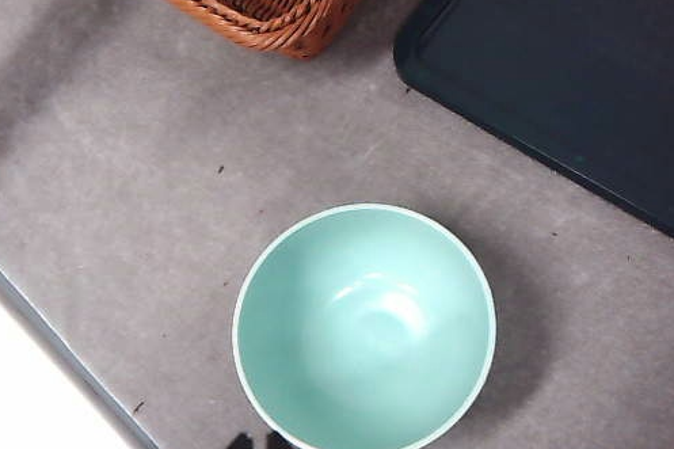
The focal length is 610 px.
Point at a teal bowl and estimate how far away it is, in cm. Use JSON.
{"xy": [361, 328], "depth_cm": 33.4}
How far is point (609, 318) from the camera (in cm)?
29.2
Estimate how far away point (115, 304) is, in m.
0.394
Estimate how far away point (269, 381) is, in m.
0.307
